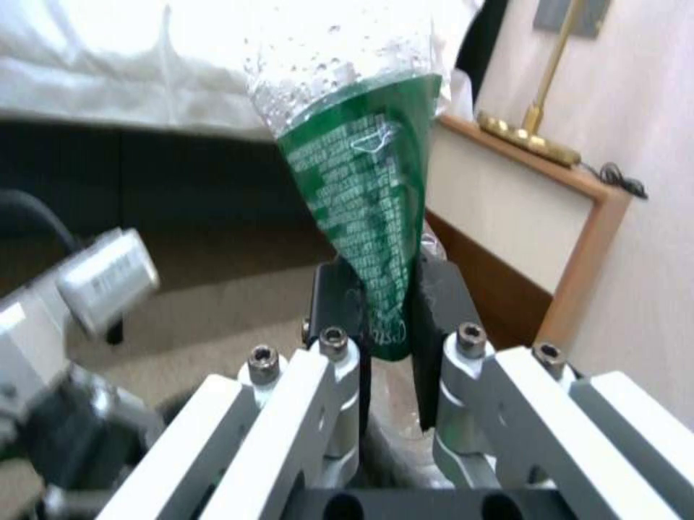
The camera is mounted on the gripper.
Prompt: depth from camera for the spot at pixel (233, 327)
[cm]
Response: 77.1cm

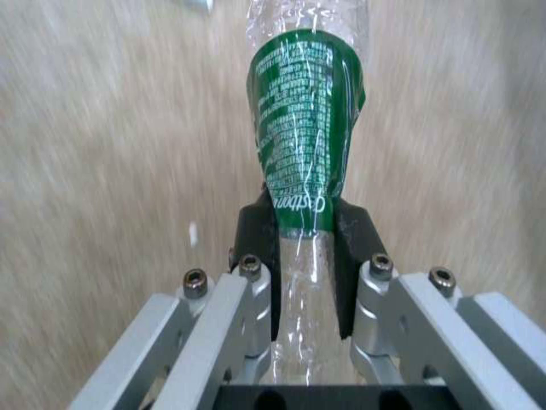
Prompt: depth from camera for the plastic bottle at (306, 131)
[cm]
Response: 10.7cm

